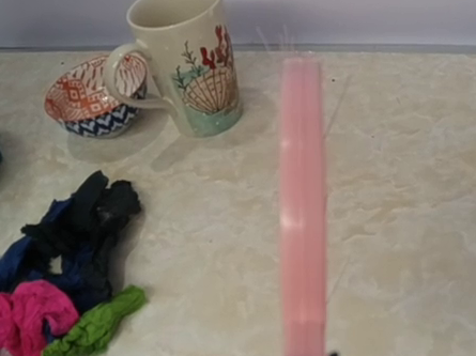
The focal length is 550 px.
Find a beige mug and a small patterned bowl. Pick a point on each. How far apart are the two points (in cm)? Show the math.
Beige mug: at (192, 90), depth ~ 51.7 cm
Small patterned bowl: at (79, 103), depth ~ 60.2 cm
Offset across the image ~ 14.8 cm
Depth offset = 60.2 - 51.7 = 8.5 cm
Total distance = sqrt(offset across the image**2 + depth offset**2) = sqrt(14.8**2 + 8.5**2) = 17.1 cm
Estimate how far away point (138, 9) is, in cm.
51.7
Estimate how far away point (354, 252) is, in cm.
42.3
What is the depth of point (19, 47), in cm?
81.8
